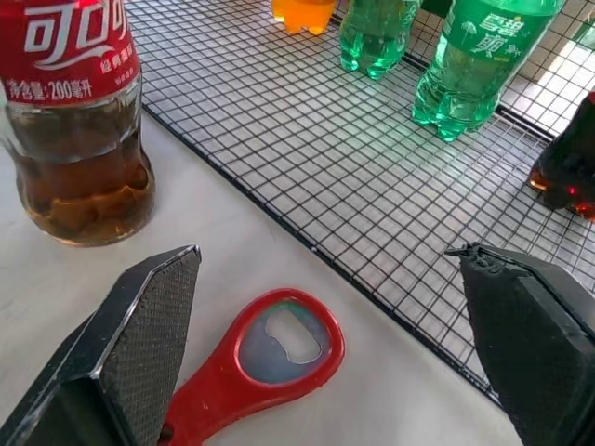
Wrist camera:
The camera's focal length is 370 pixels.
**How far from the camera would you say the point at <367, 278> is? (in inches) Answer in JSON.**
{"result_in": 7.2}

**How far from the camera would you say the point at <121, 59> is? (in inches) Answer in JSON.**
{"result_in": 4.9}

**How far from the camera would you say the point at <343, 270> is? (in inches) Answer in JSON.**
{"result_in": 7.2}

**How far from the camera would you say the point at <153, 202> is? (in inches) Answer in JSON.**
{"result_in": 7.2}

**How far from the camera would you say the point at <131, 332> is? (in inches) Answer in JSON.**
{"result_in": 2.5}

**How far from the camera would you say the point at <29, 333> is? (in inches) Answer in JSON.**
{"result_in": 5.3}

